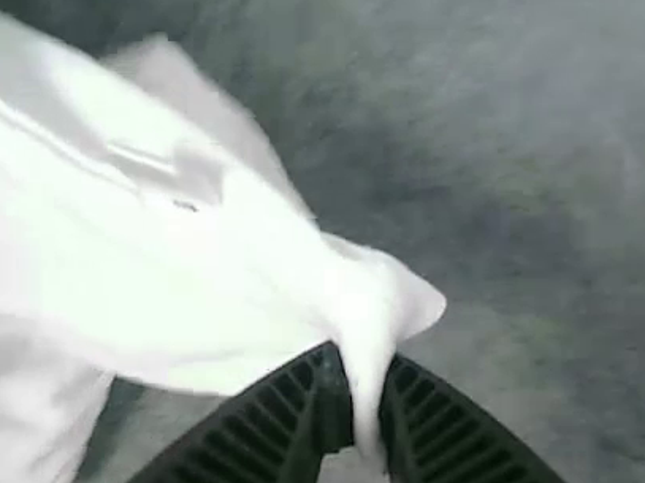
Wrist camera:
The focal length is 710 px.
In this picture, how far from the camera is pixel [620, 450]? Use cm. 30.4cm
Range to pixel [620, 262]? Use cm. 30.3cm
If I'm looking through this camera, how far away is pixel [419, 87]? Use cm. 29.2cm
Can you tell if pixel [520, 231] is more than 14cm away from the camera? Yep
